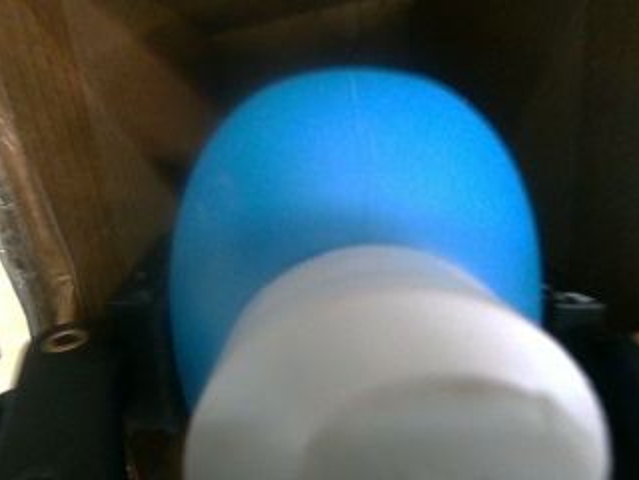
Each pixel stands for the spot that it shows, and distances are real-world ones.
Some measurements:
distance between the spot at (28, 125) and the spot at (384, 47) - 17.6 centimetres
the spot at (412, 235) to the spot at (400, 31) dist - 15.5 centimetres
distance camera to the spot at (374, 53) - 20.5 centimetres
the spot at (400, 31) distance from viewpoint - 20.1 centimetres
